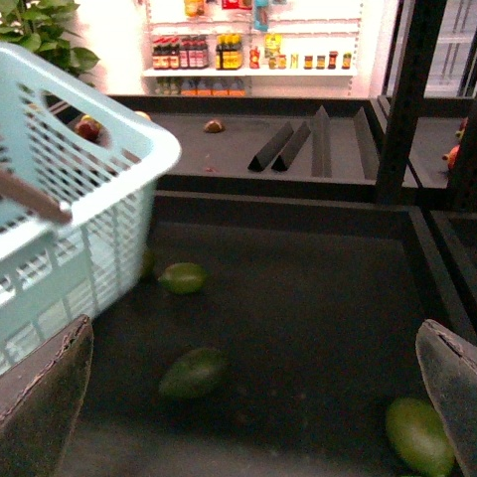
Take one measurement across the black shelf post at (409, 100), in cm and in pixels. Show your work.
Physical size ≈ 4.9 cm
Endpoints: (393, 97), (421, 103)
Size in pixels = √((421 - 393)² + (103 - 97)²) = 29 px
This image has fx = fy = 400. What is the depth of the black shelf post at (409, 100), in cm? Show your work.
Depth = focal length × physical size / size in pixels = 400 × 4.9 / 29 = 67.6 cm
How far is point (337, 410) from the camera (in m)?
0.521
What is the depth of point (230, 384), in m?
0.557
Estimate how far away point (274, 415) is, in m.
0.518
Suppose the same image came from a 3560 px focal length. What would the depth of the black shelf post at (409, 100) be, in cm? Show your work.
Depth = focal length × physical size / size in pixels = 3560 × 4.9 / 29 = 601.5 cm
